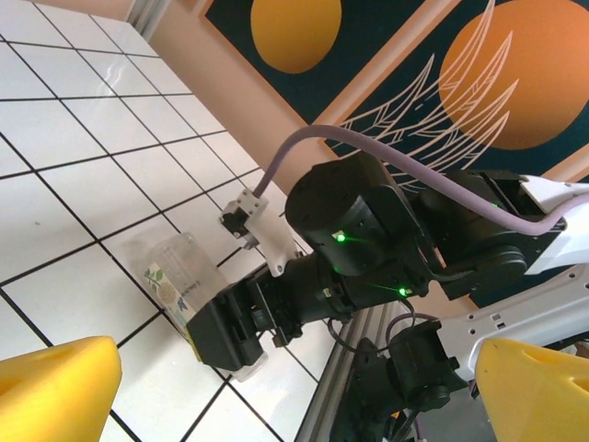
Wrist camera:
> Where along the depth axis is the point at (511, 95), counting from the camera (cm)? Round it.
About 59 cm.
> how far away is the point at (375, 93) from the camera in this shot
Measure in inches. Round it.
About 26 in.
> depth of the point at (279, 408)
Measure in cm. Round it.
About 40 cm.
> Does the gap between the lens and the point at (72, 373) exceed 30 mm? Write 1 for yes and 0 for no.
1
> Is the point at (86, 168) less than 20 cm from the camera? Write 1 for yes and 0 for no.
0
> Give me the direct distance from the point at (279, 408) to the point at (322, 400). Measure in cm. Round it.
About 7 cm.
